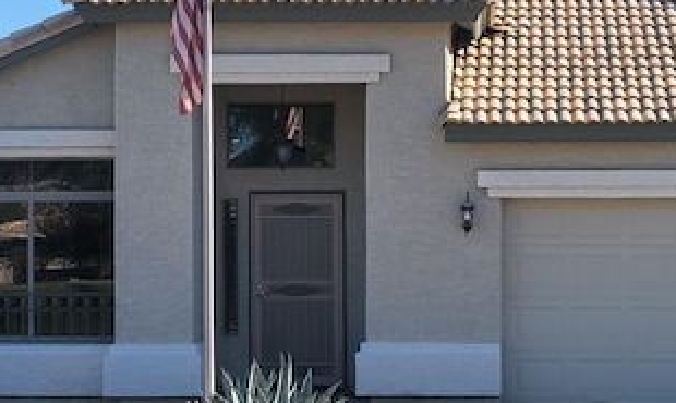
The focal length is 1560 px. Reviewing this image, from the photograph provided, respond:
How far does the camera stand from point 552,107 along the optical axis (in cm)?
1587

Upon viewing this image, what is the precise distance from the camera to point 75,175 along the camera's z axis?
54.4 ft

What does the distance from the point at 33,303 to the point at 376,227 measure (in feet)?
12.3

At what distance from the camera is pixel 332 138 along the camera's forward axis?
57.8 ft

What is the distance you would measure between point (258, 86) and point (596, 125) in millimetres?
3913

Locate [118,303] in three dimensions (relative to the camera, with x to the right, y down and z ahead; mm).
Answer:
(-2242, 1053, 16174)

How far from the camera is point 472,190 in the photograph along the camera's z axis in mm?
15947

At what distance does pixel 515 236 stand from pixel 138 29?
443cm

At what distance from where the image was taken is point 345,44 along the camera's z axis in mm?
16093

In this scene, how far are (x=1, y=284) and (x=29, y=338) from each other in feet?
2.13

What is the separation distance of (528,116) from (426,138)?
1090 mm

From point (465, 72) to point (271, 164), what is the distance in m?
2.52

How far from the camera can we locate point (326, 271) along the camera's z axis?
17.6 metres

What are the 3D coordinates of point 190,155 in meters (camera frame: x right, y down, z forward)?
(-1.50, -0.47, 16.08)

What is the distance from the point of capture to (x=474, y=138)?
1563cm

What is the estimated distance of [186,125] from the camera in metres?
16.1

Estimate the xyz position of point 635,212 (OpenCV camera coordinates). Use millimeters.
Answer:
(3122, 113, 16197)

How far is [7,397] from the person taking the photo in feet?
53.5
